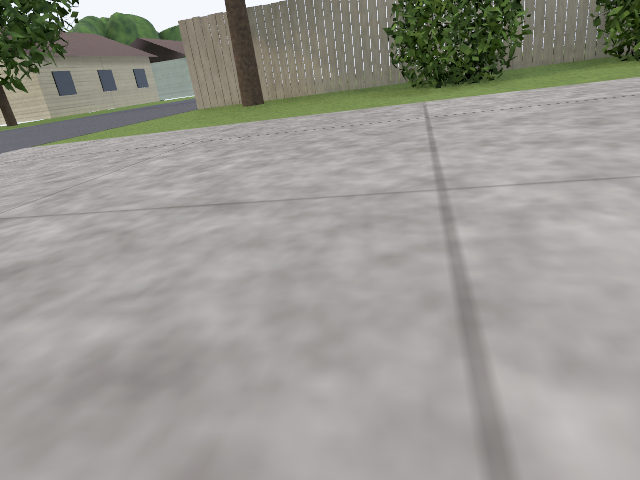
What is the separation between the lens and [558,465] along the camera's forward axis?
1.120 feet

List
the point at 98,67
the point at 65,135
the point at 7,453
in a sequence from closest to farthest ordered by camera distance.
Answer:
the point at 7,453 < the point at 65,135 < the point at 98,67

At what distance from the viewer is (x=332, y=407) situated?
43.2 centimetres

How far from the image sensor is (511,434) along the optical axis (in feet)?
1.229

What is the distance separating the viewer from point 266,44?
23.588 feet

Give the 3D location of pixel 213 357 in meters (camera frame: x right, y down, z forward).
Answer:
(-0.138, 0.152, 0.540)

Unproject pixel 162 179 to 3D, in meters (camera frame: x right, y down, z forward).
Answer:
(-0.655, -0.252, 1.735)

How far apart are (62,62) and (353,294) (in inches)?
1062.58

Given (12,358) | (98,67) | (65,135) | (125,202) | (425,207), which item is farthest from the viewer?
(98,67)

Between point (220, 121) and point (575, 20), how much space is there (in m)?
5.523

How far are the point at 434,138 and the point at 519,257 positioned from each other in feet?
4.010

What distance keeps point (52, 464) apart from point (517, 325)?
53.3 cm

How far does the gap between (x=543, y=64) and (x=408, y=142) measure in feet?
19.852

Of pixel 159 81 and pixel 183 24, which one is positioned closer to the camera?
pixel 183 24

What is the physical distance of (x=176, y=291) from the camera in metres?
0.734

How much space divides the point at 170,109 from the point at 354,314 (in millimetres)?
10479

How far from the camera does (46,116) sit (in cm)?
2116.9

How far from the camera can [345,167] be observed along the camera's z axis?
4.903ft

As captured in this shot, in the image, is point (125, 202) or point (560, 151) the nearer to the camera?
point (560, 151)

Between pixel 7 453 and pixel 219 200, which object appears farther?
pixel 219 200

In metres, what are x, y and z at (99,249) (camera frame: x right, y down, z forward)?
(-0.530, 0.023, 1.001)

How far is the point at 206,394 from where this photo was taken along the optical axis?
18.73 inches

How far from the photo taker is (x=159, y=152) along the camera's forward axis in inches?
101.70
